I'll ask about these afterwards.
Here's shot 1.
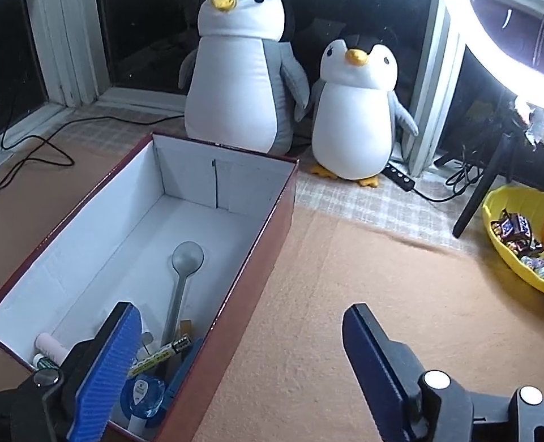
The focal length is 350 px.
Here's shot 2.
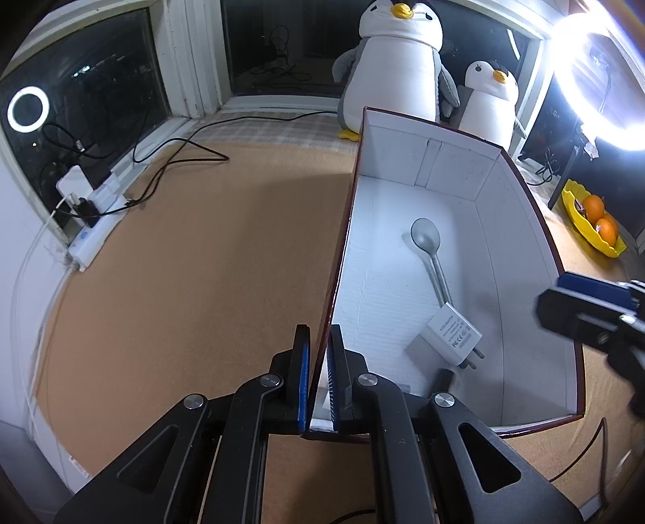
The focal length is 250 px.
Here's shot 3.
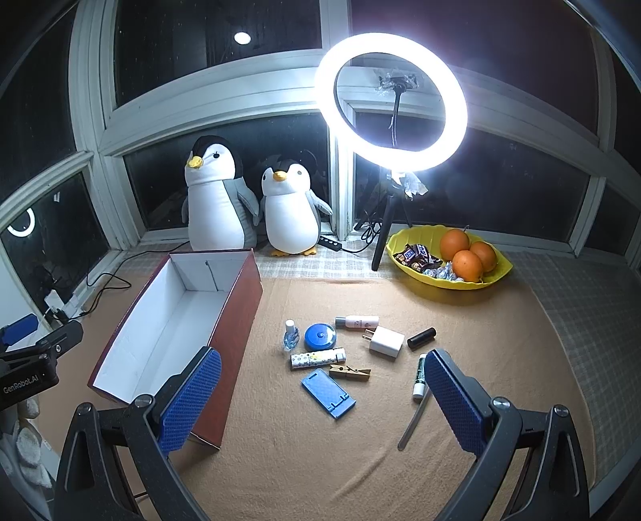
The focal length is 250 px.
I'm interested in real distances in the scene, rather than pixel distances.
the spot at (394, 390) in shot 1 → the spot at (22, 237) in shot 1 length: 50.0 cm
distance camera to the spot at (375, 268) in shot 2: 24.0 cm
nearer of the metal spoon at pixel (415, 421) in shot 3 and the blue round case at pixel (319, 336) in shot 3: the metal spoon
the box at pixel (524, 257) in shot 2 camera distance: 18.5 cm
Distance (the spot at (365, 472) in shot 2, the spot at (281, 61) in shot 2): 66.6 cm
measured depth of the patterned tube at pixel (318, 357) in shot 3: 35.4 cm
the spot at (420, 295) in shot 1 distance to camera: 37.7 cm
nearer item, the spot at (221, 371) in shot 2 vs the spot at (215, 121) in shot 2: the spot at (221, 371) in shot 2
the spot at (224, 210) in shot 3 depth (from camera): 49.7 cm
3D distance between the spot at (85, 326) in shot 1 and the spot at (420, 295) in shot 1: 37.5 cm
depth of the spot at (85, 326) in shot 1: 31.9 cm
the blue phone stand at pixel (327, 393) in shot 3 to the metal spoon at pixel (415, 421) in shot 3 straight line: 12.8 cm
